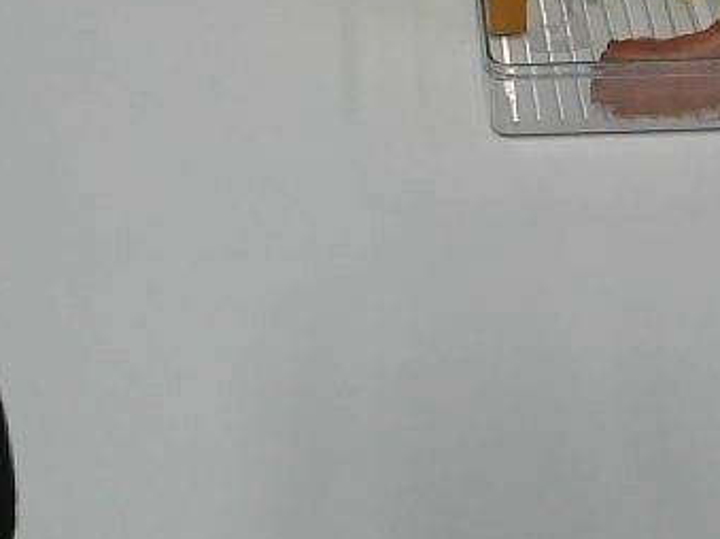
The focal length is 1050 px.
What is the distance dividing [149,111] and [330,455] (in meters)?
0.194

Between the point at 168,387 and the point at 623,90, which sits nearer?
the point at 168,387

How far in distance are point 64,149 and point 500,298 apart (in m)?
0.208

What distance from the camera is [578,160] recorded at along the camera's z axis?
0.467 m

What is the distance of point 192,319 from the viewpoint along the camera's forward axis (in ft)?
1.400

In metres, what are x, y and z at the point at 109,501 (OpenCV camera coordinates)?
(-0.087, 0.080, 0.385)

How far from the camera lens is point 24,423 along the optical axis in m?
0.405

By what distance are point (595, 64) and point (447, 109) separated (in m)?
0.081

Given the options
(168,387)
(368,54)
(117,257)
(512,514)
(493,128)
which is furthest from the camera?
(368,54)

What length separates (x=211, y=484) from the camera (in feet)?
1.270

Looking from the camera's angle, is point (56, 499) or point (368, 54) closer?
point (56, 499)

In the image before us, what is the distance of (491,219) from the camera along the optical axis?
0.449 meters

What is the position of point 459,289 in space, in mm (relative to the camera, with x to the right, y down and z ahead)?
(41, 8, 429)

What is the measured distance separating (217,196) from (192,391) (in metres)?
0.094

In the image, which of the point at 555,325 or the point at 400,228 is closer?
the point at 555,325

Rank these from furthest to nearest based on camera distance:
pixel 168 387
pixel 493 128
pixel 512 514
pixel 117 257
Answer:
pixel 493 128 > pixel 117 257 > pixel 168 387 > pixel 512 514

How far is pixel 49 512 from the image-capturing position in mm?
385

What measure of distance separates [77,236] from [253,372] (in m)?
0.103

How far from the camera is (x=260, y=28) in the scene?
1.716ft

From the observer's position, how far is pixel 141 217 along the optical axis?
0.457 meters

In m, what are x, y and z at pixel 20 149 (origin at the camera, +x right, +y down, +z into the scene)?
(-0.152, -0.055, 0.481)

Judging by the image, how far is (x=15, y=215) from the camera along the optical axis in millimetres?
460

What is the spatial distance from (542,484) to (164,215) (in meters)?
0.195
